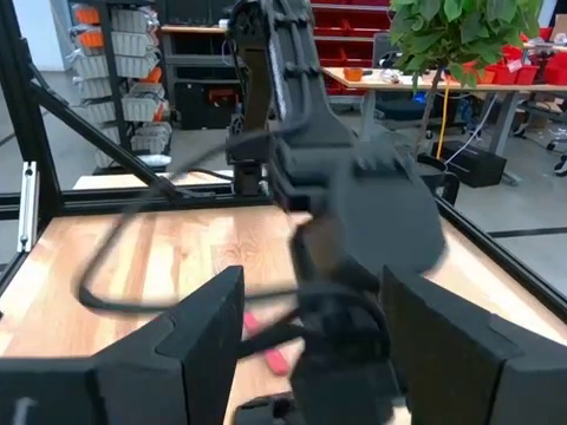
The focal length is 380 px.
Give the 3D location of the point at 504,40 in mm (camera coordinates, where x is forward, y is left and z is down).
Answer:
(532, -306, -238)

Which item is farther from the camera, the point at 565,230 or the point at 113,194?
the point at 565,230

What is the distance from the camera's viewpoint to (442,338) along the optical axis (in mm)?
73

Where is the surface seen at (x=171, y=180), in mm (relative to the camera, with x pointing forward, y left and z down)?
(772, 228, -66)

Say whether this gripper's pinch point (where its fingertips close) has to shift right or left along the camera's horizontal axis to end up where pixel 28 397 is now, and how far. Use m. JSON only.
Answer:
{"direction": "left", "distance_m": 0.032}

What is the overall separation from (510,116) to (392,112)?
0.897 m

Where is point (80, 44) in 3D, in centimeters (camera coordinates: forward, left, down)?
(226.5, 122.8, -101.9)

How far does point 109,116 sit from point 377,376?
2.705 metres

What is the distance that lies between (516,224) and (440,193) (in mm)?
1998

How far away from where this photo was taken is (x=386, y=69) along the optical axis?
2771mm

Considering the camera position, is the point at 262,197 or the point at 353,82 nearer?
the point at 262,197

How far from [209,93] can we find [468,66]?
11.308 ft

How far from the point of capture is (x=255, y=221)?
0.677 meters

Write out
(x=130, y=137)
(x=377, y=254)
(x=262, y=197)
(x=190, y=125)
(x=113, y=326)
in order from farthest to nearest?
(x=190, y=125)
(x=130, y=137)
(x=262, y=197)
(x=113, y=326)
(x=377, y=254)

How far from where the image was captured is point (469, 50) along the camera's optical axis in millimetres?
529

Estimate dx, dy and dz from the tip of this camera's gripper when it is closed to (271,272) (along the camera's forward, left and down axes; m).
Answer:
(0.442, 0.026, 0.067)

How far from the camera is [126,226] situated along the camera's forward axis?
25.33 inches

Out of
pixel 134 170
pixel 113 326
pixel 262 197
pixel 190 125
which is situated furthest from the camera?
pixel 190 125

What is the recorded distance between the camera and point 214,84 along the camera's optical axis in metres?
3.714

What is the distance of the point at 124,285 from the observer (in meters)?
0.510

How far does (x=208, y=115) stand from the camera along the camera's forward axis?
383.0 centimetres

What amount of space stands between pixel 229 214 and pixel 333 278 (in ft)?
1.756

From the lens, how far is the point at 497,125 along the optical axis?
121.14 inches

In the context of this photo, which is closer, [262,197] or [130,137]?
[262,197]

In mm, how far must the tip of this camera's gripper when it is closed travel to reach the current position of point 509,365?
59

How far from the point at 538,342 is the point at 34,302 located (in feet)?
1.813

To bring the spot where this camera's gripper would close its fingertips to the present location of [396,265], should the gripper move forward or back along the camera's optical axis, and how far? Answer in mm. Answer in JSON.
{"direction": "forward", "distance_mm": 63}
